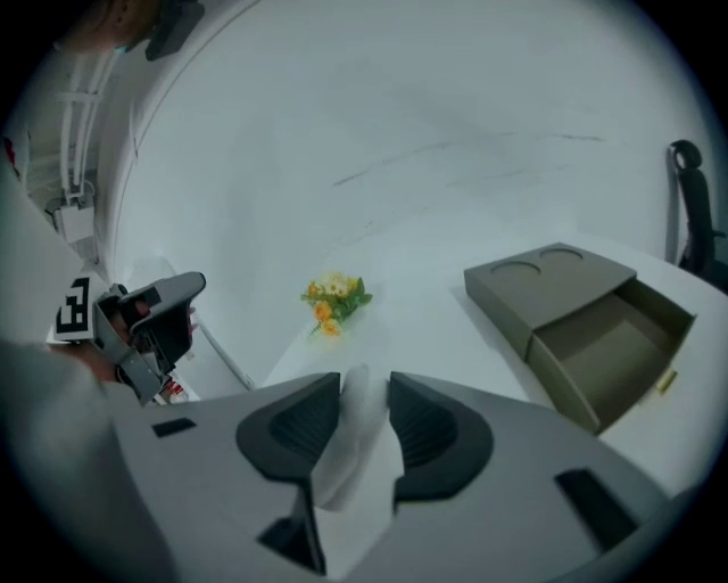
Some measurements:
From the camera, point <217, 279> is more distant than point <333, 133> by 27.3 cm.
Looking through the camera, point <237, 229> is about 50.2 cm away.
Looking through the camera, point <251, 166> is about 40.8 cm away.
